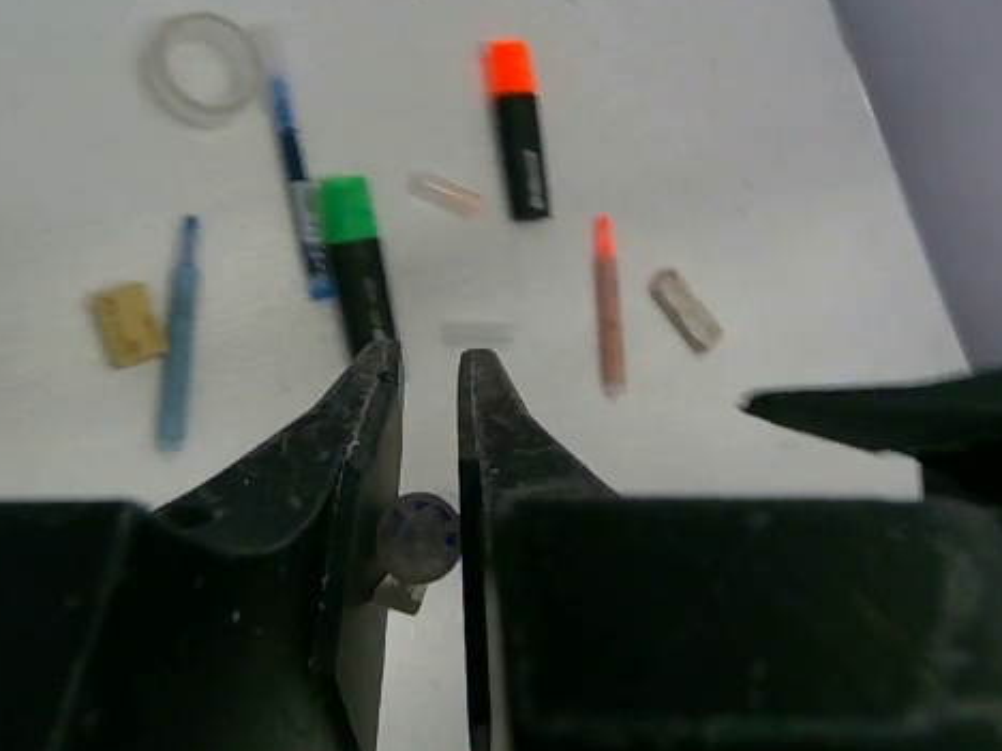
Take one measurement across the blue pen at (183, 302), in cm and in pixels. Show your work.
Actual span ≈ 10.5 cm
Edges: (170, 451), (191, 216)
Span in the image = √((191 - 170)² + (451 - 216)²) = 236 px
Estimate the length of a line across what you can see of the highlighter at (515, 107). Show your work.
Actual span ≈ 10.5 cm
Edges: (505, 41), (534, 219)
Span in the image = √((534 - 505)² + (219 - 41)²) = 180 px
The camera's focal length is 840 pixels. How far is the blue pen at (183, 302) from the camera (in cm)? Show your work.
Distance = focal length × actual span / span in the image = 840 × 10.5 / 236 = 37.4 cm
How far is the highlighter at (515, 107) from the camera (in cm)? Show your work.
Distance = focal length × actual span / span in the image = 840 × 10.5 / 180 = 49.0 cm
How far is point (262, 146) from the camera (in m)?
0.414
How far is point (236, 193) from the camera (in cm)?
40.2
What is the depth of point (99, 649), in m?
0.036
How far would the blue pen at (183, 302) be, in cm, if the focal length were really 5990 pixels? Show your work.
Distance = focal length × actual span / span in the image = 5990 × 10.5 / 236 = 266.5 cm
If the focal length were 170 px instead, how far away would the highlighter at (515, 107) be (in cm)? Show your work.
Distance = focal length × actual span / span in the image = 170 × 10.5 / 180 = 9.9 cm
